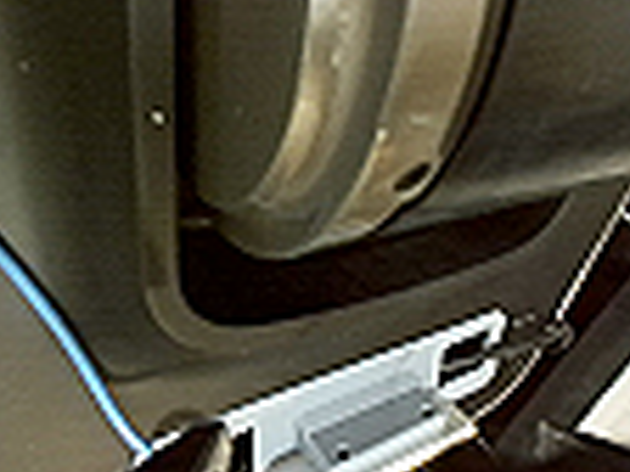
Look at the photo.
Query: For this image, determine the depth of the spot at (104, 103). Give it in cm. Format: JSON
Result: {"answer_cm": 12.1}
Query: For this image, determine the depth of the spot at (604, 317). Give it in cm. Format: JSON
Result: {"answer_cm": 94.6}
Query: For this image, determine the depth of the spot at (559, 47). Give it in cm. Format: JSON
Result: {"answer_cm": 9.6}
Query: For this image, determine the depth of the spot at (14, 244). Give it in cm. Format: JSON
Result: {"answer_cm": 13.7}
